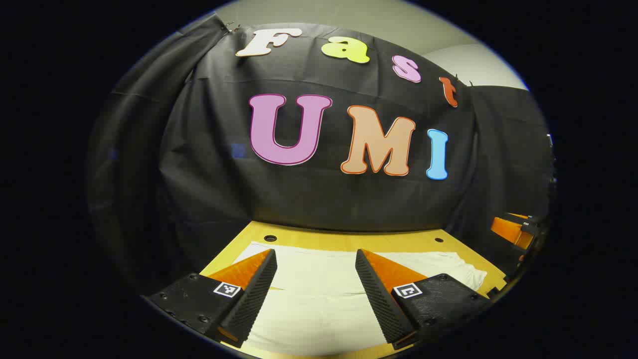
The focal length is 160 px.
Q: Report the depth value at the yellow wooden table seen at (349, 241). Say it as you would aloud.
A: Fifty-eight centimetres.
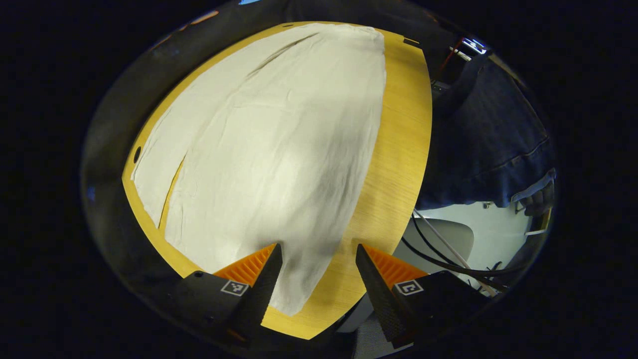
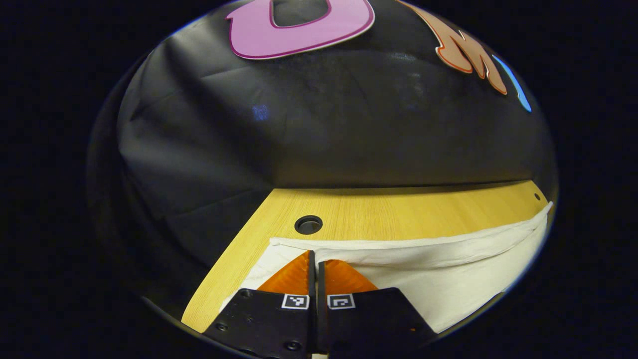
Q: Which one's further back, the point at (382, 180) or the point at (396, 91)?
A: The point at (382, 180).
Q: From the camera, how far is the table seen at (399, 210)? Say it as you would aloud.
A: Twenty-seven centimetres.
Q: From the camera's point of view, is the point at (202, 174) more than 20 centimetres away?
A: Yep.
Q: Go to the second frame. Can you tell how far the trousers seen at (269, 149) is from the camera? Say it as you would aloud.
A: Seventeen centimetres.
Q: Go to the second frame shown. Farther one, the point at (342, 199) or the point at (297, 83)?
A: The point at (297, 83).
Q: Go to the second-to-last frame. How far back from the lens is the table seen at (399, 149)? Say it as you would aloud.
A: Sixteen centimetres.
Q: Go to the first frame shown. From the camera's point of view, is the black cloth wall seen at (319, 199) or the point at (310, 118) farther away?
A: The black cloth wall seen at (319, 199).
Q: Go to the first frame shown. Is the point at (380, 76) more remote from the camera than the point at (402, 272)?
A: Yep.
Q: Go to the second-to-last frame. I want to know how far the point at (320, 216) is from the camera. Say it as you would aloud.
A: Fifteen centimetres.
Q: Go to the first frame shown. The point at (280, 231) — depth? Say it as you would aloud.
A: Sixty-four centimetres.
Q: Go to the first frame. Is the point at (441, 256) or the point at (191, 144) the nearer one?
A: The point at (441, 256).
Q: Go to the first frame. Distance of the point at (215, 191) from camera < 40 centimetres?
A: Nope.
